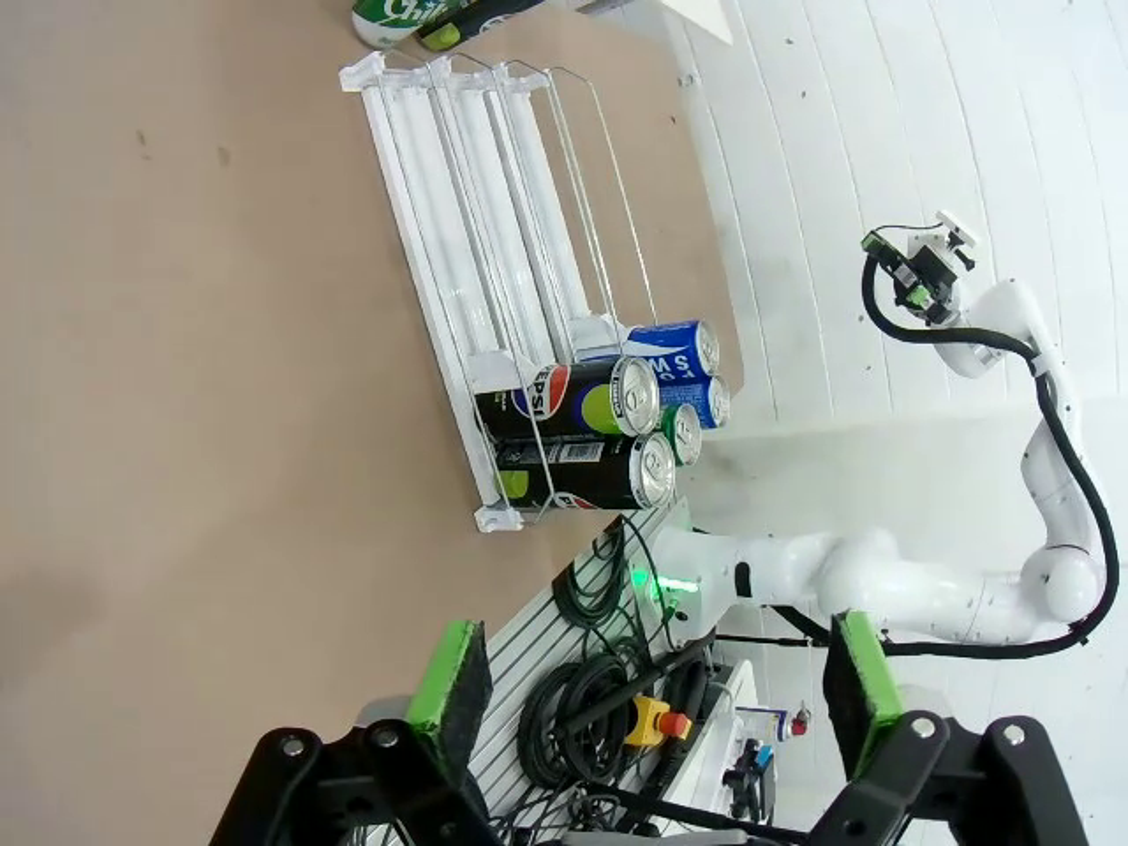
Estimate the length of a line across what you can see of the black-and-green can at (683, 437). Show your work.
True size ≈ 5.0 cm
Opposite edges: (675, 406), (690, 464)
Size in the image = √((690 − 675)² + (464 − 406)²) = 60 px
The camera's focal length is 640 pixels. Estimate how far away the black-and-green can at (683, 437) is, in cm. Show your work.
Distance = focal length × true size ÷ size in the image = 640 × 5.0 ÷ 60 = 53.3 cm
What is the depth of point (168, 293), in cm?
30.6
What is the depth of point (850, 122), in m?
1.600
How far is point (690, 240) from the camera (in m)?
0.896
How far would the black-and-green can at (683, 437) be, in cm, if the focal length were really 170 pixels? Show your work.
Distance = focal length × true size ÷ size in the image = 170 × 5.0 ÷ 60 = 14.2 cm
